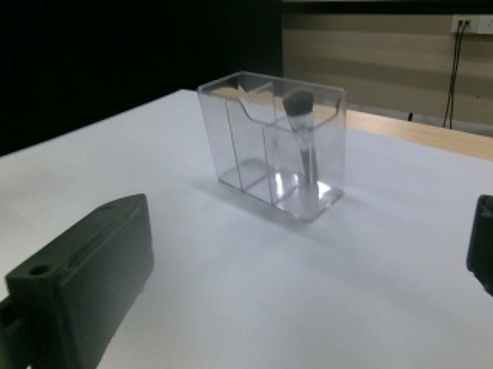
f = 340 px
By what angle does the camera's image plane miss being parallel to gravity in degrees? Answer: 33 degrees.
